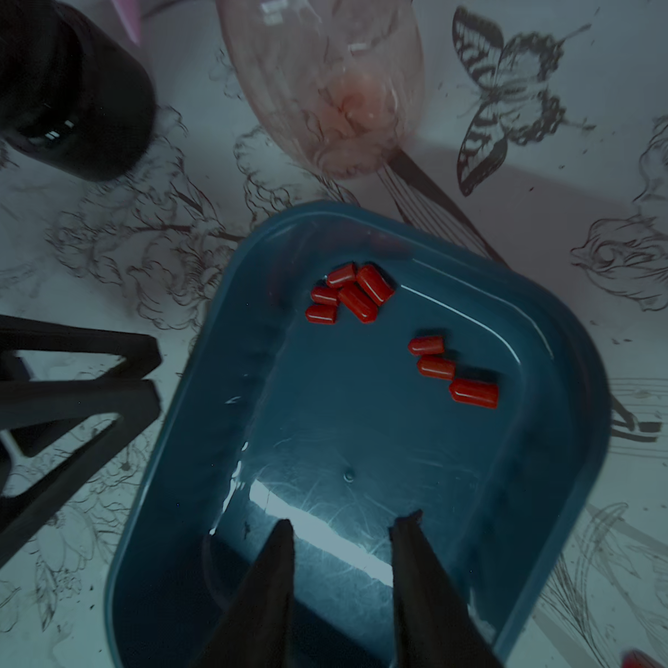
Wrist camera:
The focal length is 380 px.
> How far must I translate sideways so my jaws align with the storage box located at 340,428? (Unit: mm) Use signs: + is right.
-3
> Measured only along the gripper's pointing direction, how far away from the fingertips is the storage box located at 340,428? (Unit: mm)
109
